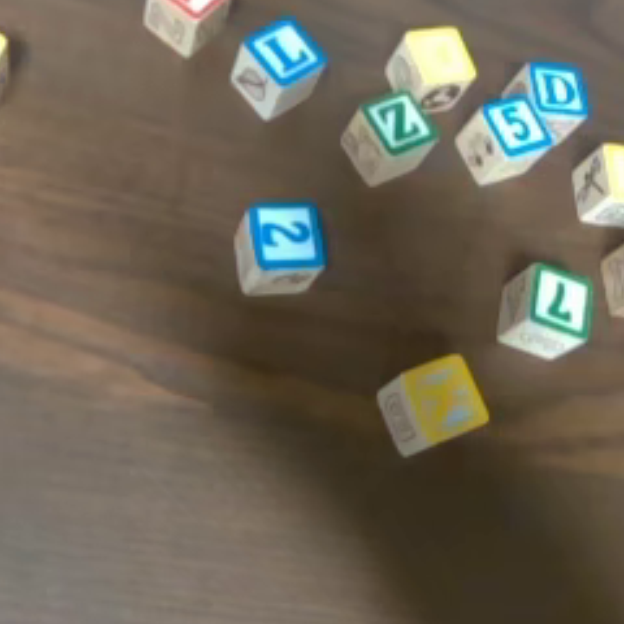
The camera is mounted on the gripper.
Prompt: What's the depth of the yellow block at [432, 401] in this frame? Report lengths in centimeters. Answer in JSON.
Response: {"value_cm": 34.1}

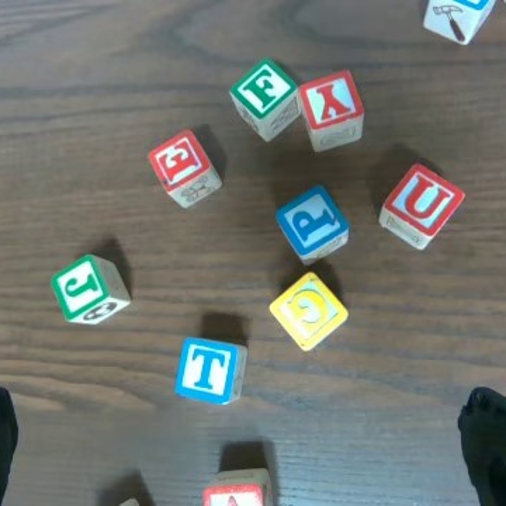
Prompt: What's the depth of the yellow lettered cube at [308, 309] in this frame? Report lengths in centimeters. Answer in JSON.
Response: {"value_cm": 23.5}

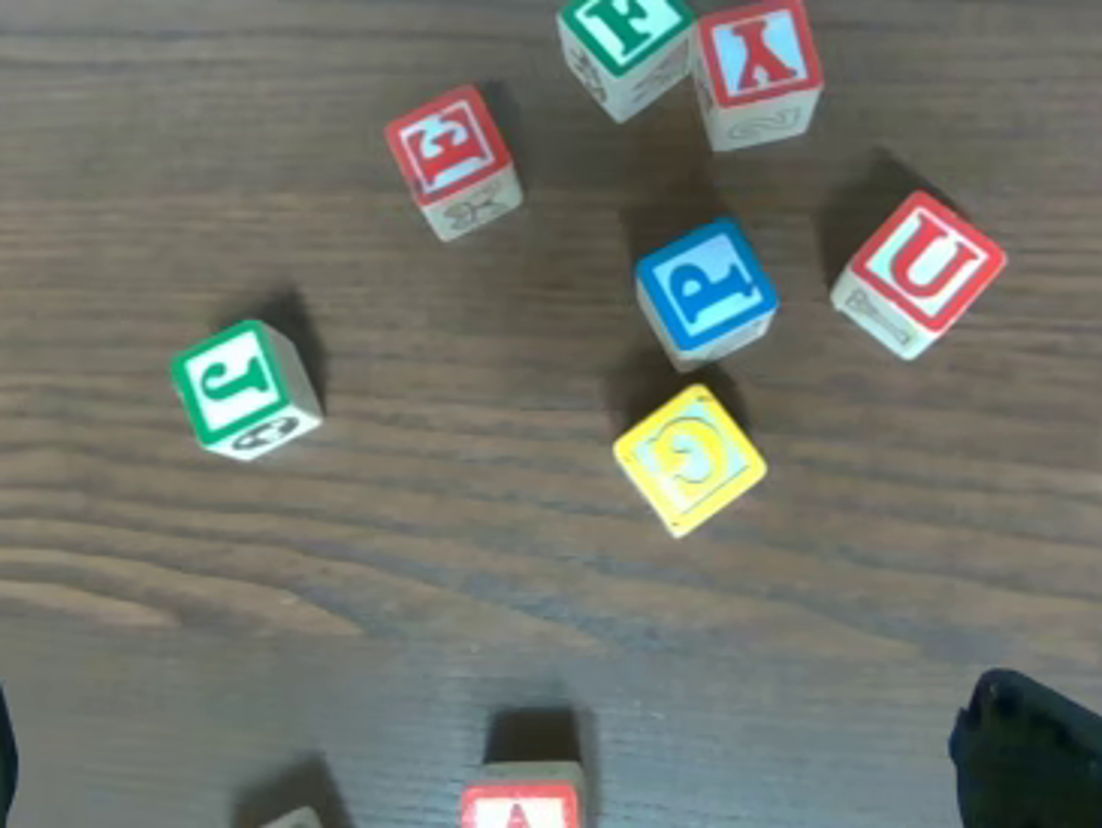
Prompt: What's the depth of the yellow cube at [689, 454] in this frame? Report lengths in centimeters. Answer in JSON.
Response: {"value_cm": 25.9}

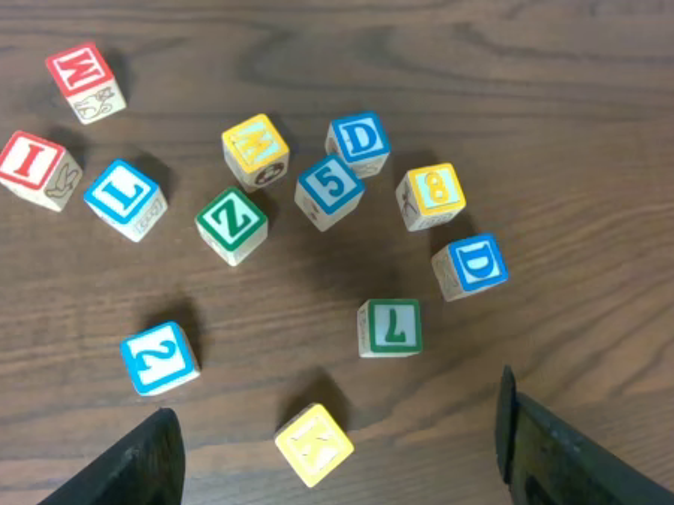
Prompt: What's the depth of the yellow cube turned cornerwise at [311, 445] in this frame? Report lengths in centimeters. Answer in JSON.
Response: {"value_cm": 24.8}

